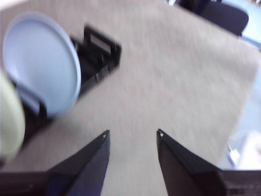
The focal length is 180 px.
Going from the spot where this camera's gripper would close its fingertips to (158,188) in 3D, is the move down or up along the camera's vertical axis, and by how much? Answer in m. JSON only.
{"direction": "down", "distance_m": 0.152}

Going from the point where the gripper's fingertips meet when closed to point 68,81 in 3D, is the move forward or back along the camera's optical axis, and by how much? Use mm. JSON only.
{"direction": "forward", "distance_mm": 220}

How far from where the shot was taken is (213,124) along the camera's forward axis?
0.474 meters

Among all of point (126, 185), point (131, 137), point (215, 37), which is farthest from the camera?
point (215, 37)

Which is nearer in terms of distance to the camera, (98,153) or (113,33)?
(98,153)

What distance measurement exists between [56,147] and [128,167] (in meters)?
0.153

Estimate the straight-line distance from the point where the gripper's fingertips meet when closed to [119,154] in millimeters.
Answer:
276

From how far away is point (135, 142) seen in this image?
1.350 feet

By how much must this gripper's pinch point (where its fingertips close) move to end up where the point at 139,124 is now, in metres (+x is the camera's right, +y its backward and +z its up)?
(0.014, -0.304, -0.035)

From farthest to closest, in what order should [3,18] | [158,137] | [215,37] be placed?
[215,37] > [3,18] > [158,137]

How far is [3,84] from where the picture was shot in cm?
24.7

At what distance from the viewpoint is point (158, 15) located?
2.301 ft

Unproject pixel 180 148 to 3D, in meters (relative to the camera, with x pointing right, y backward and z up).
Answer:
(0.026, -0.101, -0.027)

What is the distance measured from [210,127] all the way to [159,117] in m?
0.134

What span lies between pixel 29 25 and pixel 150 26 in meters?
0.412

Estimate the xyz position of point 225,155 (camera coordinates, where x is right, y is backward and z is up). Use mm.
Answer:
(214, -432, -132)

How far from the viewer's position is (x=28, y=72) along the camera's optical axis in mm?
387

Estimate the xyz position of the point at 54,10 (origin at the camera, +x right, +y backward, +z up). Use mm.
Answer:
(-264, -621, 294)

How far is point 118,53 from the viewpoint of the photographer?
1.554 feet

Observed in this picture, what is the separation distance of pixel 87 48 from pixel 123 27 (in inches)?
7.62

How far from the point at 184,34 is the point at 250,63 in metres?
0.246

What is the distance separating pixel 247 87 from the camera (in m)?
0.567

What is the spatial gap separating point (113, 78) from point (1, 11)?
1.388 feet

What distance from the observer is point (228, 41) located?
683 mm

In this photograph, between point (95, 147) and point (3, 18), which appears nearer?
point (95, 147)

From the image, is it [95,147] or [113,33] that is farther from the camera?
[113,33]

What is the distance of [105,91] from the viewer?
0.472m
